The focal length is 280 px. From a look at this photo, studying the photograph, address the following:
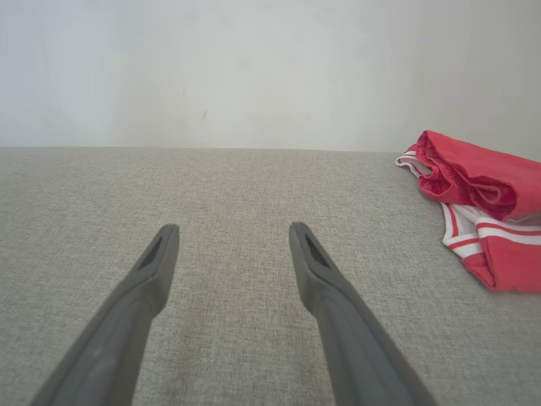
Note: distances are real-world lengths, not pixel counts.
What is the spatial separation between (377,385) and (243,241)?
14.0 cm

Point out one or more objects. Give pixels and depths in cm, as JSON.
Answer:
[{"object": "pale wall", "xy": [221, 67], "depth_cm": 45.2}]

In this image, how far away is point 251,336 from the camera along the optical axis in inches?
5.26

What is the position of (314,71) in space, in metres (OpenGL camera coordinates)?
(0.066, 0.204, -0.452)

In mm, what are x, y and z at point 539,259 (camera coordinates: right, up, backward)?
(165, -34, -176)

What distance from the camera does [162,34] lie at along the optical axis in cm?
42.9

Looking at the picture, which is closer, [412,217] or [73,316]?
[73,316]

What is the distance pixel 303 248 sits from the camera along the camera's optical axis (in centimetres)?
9.5

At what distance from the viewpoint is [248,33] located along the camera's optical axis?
42.8 centimetres

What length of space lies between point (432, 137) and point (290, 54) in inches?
10.13

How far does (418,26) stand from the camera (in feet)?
1.376

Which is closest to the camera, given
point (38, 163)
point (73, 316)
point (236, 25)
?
point (73, 316)

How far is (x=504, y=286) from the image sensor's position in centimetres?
16.5

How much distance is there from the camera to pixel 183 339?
129 millimetres

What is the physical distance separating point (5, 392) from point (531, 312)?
274 mm

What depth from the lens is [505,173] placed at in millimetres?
210

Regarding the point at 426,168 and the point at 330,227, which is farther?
the point at 426,168

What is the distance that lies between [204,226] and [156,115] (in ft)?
1.233
